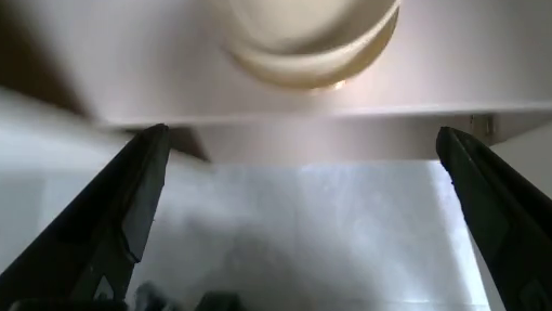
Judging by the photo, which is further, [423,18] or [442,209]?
[442,209]

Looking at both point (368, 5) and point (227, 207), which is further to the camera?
point (227, 207)

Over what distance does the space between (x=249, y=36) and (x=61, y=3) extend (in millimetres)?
171

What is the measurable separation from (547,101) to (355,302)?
0.49 metres

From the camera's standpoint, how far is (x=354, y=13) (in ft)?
0.79

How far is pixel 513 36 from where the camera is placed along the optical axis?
26.2cm

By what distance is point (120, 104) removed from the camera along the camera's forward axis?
29.7 centimetres

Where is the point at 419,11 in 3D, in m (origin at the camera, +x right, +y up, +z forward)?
(0.110, 0.110, 0.265)

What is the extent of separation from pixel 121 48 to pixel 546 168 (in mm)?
376

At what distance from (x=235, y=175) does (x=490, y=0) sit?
1.776 feet

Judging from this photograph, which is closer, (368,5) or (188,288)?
(368,5)

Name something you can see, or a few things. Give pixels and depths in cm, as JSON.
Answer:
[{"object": "bowl", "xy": [309, 4], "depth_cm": 24.9}]

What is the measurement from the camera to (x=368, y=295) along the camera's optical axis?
2.086 ft

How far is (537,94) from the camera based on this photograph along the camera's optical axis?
0.26 meters

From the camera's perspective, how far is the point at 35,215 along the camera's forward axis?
2.488 feet

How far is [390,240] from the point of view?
0.64m

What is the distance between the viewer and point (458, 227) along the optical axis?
62.5cm

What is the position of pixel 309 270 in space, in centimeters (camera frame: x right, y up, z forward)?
(6.1, -21.3, 66.2)
